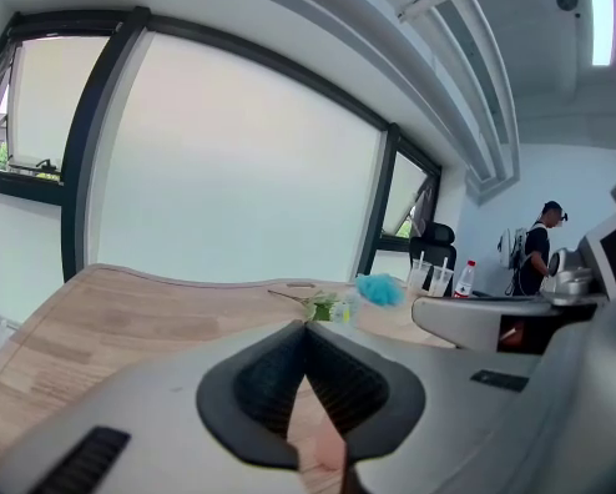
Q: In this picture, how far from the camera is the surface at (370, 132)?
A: 116.4 cm
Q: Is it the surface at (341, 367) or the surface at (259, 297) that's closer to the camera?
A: The surface at (341, 367)
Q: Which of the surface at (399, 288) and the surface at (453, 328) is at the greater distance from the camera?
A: The surface at (399, 288)
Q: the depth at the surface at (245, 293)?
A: 52.2 cm
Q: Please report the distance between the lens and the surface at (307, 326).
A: 10.5 cm
